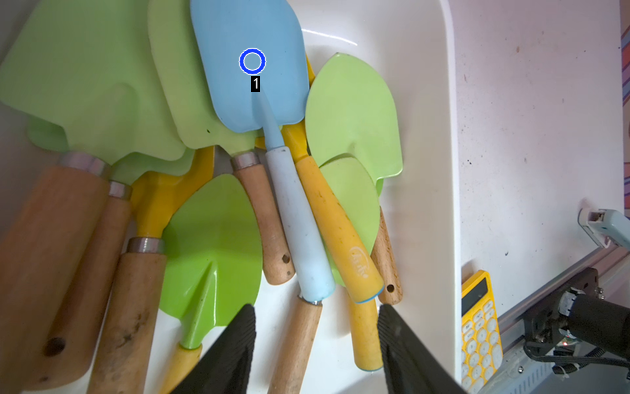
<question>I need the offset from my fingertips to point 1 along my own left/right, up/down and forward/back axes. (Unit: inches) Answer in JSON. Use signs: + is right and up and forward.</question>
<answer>{"right_in": -1.5, "up_in": 3.7, "forward_in": 3.6}</answer>
